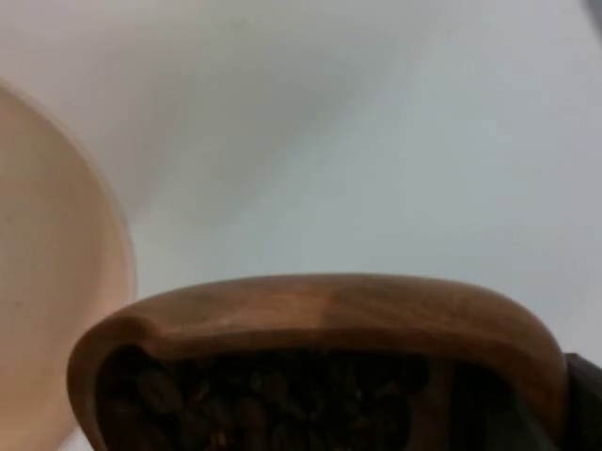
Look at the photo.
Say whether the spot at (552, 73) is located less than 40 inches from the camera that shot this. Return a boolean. true
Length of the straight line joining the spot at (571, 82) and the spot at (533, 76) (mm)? about 37 millimetres
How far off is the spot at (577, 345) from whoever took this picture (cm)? about 46.6 centimetres
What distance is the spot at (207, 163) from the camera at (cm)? about 32.8 centimetres
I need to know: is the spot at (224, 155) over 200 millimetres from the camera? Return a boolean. true
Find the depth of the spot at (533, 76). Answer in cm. about 42.0 centimetres
